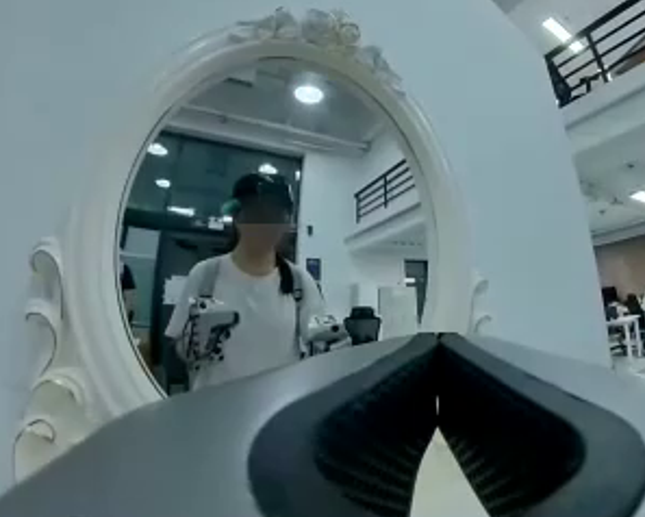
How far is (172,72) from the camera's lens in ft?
1.303

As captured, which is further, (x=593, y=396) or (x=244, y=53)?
(x=244, y=53)

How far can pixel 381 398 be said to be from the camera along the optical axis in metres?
0.088

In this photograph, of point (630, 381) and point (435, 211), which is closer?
point (630, 381)

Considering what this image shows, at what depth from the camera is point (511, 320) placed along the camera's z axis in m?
0.547

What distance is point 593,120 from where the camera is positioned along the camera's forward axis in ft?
7.006

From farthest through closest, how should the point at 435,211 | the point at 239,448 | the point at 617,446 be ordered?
the point at 435,211 > the point at 239,448 > the point at 617,446

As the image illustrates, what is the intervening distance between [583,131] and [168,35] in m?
3.363

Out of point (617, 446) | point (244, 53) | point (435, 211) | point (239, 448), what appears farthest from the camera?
point (435, 211)

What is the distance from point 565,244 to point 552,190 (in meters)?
0.160

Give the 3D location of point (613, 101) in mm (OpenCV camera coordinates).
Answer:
(2496, -1292, 1862)

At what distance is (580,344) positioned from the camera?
675 millimetres

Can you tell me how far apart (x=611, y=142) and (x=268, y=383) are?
3566mm

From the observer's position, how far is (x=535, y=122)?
76.8 cm

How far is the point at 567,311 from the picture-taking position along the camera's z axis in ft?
2.188

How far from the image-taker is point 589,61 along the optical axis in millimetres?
2143

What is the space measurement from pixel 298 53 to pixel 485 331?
0.555 metres

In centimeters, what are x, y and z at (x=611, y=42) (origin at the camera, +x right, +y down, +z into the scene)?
(291.0, -217.1, 198.7)

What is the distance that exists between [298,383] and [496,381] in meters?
0.050

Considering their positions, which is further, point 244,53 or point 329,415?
point 244,53

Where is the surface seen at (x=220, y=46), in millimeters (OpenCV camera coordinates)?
(-163, -285, 417)

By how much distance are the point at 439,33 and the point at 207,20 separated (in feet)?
1.770

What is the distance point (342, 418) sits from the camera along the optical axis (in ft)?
0.251
